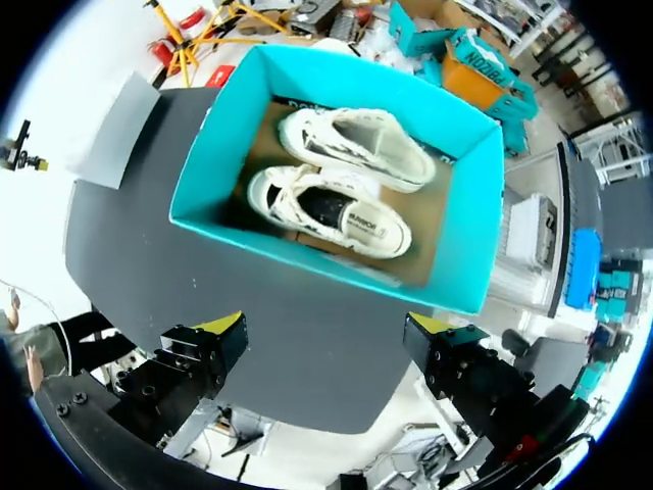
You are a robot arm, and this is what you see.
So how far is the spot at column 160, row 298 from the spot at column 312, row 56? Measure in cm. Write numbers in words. fifty-three centimetres
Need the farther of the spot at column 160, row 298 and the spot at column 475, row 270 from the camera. the spot at column 160, row 298
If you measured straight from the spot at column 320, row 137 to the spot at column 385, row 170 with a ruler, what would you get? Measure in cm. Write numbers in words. eleven centimetres
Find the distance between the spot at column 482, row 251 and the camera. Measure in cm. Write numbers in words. twenty-four centimetres
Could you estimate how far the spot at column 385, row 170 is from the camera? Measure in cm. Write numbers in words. thirty-one centimetres
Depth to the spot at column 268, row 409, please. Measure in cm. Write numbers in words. thirty-five centimetres
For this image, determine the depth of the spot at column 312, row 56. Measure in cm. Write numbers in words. twenty-two centimetres
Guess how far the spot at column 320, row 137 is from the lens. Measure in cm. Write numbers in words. twenty-nine centimetres
